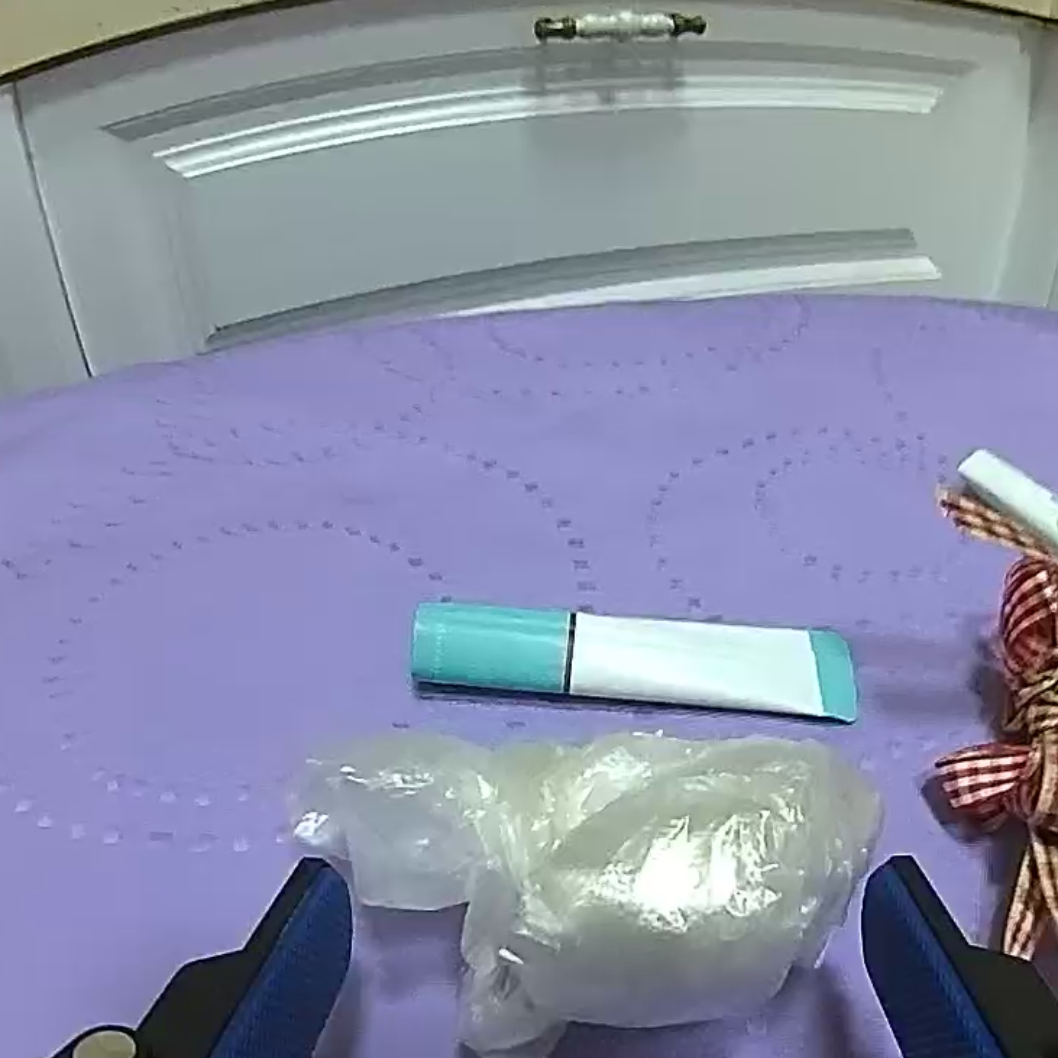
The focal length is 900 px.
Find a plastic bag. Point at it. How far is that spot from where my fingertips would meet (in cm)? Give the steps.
Where the fingertips would meet: pixel (611, 882), depth ≈ 13.1 cm
Plastic bag: pixel (643, 879), depth ≈ 10.7 cm
Ahead = object depth − fingertip depth = 10.7 − 13.1 = -2.4 cm
Right of the fingertips ≈ 0.4 cm
Down from the fingertips ≈ -0.7 cm
Total distance = √(ahead² + right² + down²) = √((-2.4)² + 0.4² + (-0.7)²) = 2.5 cm
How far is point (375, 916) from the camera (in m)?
0.145
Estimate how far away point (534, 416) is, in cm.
25.6
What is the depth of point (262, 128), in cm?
47.5
